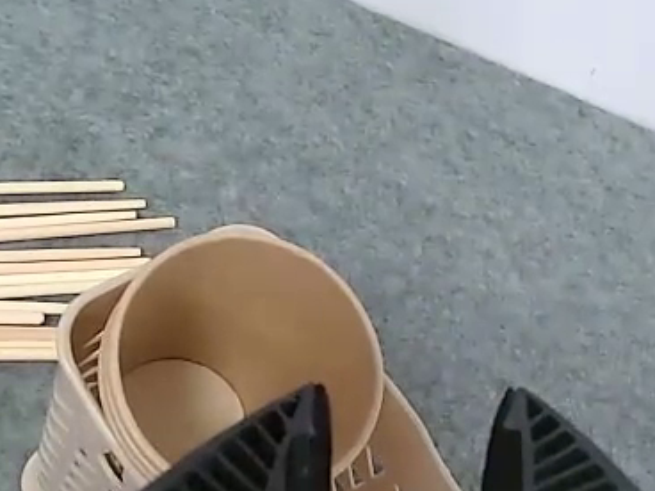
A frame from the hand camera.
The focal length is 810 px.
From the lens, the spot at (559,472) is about 10.8 cm away.
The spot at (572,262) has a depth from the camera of 51.3 cm.
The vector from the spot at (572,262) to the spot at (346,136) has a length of 16.7 cm.
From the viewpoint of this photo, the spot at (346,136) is 48.9 cm away.
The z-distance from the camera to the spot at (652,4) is 54.8 cm.
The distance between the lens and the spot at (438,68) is 54.8 cm.
